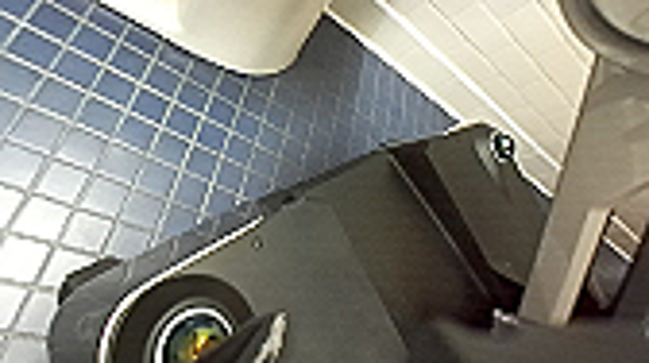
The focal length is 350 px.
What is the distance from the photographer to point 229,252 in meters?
0.29

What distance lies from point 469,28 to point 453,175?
548 mm

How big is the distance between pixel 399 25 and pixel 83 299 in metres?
0.88

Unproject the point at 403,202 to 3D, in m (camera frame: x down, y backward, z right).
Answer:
(0.016, -0.481, 0.116)

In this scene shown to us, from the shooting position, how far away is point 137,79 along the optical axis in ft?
1.82

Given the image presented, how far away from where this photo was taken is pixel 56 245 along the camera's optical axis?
448 millimetres

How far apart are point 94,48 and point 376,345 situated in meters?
0.58

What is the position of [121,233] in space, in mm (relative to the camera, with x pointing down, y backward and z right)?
(61, -496, -285)

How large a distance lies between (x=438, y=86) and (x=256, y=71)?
0.59 meters

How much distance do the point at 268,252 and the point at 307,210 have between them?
0.06 m

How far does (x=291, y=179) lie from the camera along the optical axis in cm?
69.2

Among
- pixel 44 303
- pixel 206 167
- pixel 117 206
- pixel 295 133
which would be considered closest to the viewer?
pixel 44 303

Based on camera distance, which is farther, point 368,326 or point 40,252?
point 40,252

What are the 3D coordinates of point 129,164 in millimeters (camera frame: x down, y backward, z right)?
(-41, -521, -287)

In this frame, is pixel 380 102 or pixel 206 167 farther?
pixel 380 102

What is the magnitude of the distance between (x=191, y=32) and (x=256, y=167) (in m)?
0.26

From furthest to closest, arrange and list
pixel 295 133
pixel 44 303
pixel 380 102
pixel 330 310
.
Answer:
pixel 380 102 → pixel 295 133 → pixel 44 303 → pixel 330 310

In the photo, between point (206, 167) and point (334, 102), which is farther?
point (334, 102)

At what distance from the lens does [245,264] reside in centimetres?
29.1

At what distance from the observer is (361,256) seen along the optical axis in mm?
405

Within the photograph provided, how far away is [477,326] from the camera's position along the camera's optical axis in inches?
17.33

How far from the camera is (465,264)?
477 millimetres

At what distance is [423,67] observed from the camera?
981 millimetres
